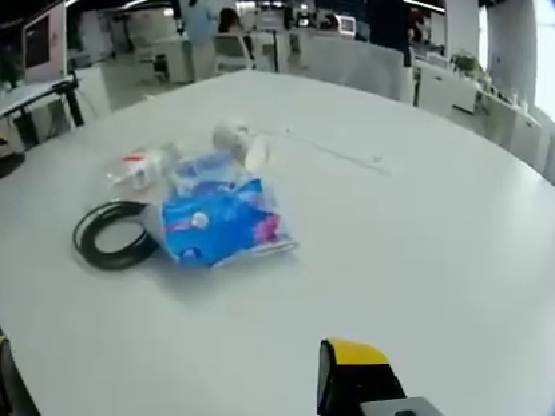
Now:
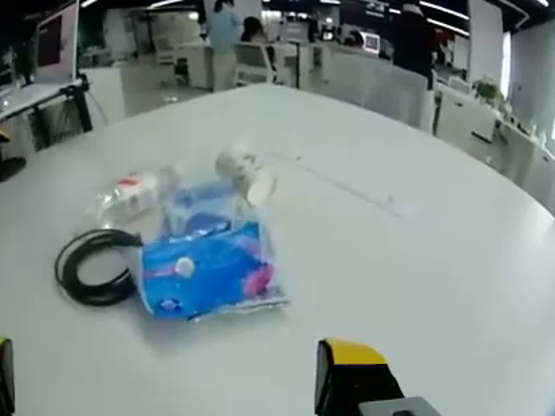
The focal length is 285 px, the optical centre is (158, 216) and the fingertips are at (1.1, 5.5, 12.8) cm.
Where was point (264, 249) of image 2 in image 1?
[268, 201]
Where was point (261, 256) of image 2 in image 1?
[266, 207]
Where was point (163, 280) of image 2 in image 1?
[182, 233]
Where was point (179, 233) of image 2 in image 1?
[188, 197]
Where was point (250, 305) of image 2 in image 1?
[263, 249]
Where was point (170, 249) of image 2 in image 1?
[186, 205]
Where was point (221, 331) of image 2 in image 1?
[239, 275]
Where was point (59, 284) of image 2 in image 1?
[78, 254]
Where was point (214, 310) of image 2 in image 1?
[232, 255]
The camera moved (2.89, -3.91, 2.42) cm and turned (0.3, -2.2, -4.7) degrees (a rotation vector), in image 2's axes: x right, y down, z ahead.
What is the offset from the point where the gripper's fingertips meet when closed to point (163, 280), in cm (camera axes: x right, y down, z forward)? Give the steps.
Match in image 1: (182, 233)
Lens distortion: small
With the camera's turn undone = (182, 233) rotated by (-0.3, 2.2, 4.7) degrees = (192, 237)
Parallax in y = 237 - 280 = -43 px
Pixels from centre = 237 - 216 = 21 px
Depth = (focal length * move down - pixels from centre * move ahead) / parallax = (285 * (-3.91) - 21 * 2.42) / (-43) = (-1114.35 - 50.82) / (-43) = -1165.17 / (-43) = 27.1 cm
Right of the camera ≈ 0.6 cm
Down from the camera ≈ 6.2 cm
Offset = (right, down, depth) - fingertips = (0.6, 6.2, 27.1) - (1.1, 5.5, 12.8) = (-0.5, 0.7, 14.3) cm
Between the fingers? no
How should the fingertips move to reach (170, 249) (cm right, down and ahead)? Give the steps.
Match in image 1: (186, 205)
Lens distortion: small
With the camera's turn undone = (186, 205) rotated by (-0.3, 2.2, 4.7) degrees = (198, 209)
Parallax in y = 209 - 249 = -40 px
Pixels from centre = 209 - 216 = -7 px
Depth = (focal length * move down - pixels from centre * move ahead) / parallax = (285 * (-3.91) - (-7) * 2.42) / (-40) = (-1114.35 - (-16.94)) / (-40) = -1097.41 / (-40) = 27.4 cm
Right of the camera = (x - centre x) * depth / focal length = (170 - 158) * 27.4 / 285 = 1.2 cm
Down from the camera = (y - centre y) * depth / focal length = (249 - 216) * 27.4 / 285 = 3.2 cm
Offset = (right, down, depth) - fingertips = (1.2, 3.2, 27.4) - (1.1, 5.5, 12.8) = (0.1, -2.3, 14.6) cm
Between the fingers? no
